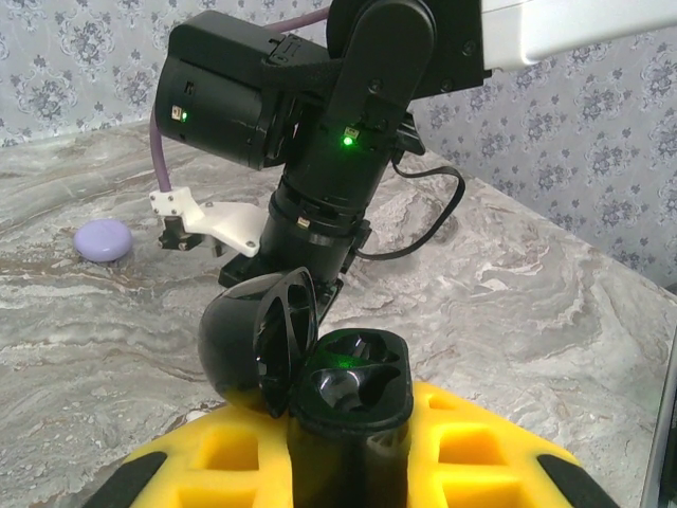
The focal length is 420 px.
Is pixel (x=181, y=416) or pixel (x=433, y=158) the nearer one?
Pixel (x=181, y=416)
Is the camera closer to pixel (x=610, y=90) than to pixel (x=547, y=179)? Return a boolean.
True
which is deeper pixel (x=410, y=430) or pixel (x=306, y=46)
Pixel (x=306, y=46)
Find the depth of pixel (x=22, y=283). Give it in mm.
About 354 millimetres
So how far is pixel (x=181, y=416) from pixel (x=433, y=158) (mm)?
About 579 millimetres
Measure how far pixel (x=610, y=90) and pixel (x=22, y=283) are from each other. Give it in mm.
About 766 millimetres
